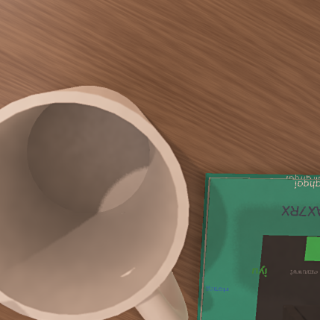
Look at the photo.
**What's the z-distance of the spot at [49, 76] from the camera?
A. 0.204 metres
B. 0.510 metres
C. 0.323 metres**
A.

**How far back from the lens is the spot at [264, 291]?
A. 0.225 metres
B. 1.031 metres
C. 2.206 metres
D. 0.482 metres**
A.

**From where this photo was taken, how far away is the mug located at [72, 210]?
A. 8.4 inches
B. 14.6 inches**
A.

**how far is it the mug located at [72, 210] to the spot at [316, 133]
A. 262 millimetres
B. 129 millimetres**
B.

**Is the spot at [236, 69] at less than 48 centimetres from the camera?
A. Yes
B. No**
A.

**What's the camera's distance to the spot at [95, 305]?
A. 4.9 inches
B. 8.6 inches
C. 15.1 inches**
A.

